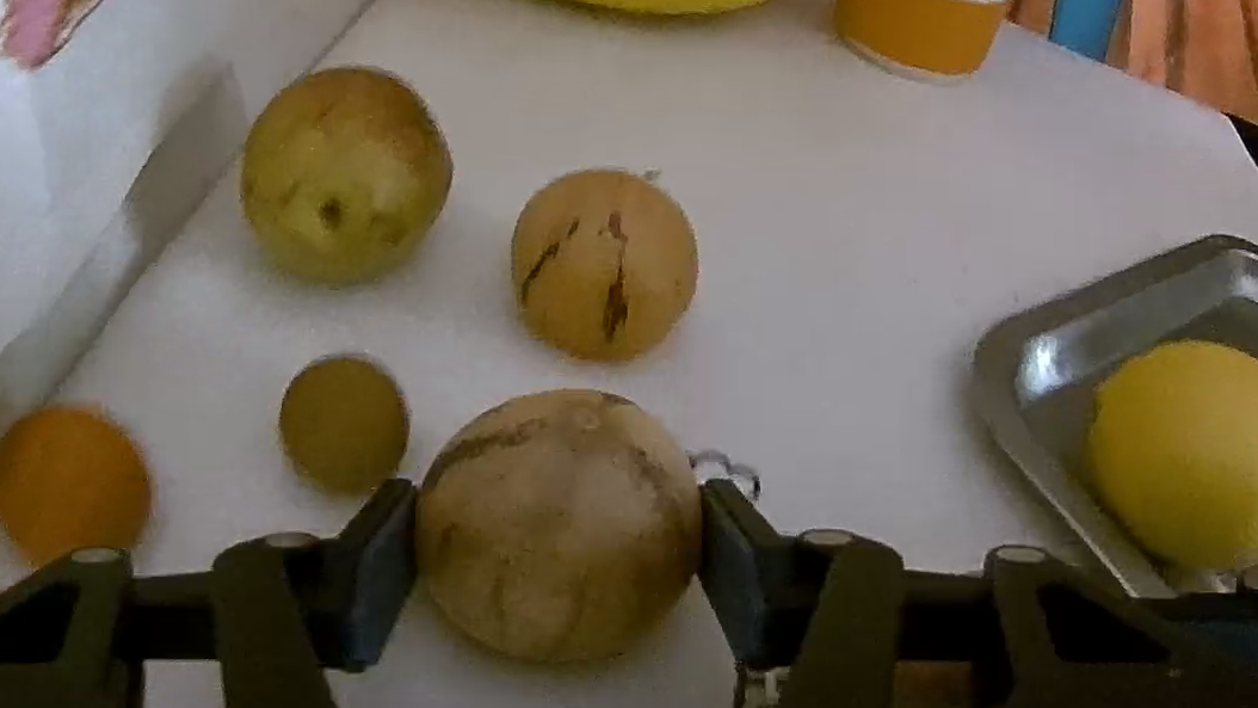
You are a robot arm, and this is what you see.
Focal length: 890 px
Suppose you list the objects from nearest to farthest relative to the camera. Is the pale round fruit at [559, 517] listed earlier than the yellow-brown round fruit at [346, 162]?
yes
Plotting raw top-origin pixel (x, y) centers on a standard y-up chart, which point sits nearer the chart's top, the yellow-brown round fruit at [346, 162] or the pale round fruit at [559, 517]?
the pale round fruit
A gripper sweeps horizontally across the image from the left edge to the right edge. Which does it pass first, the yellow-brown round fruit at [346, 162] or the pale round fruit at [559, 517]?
the yellow-brown round fruit
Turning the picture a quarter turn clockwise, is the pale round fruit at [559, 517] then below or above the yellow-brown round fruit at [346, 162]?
below
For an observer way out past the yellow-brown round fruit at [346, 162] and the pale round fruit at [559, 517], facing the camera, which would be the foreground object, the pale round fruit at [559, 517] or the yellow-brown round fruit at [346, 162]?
the yellow-brown round fruit
